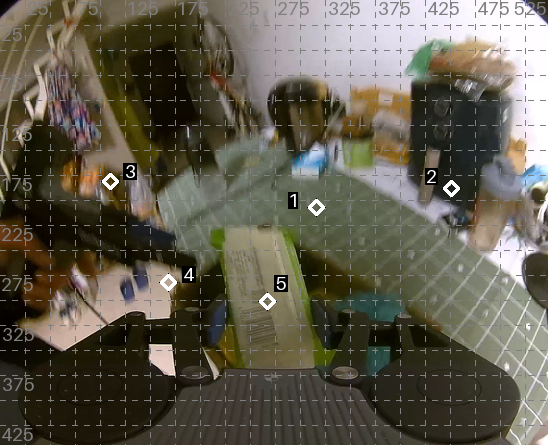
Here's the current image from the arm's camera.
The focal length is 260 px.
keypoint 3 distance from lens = 1.577 m.
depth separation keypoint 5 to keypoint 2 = 0.324 m.
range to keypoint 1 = 0.603 m.
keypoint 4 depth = 1.559 m.
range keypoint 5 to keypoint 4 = 1.594 m.
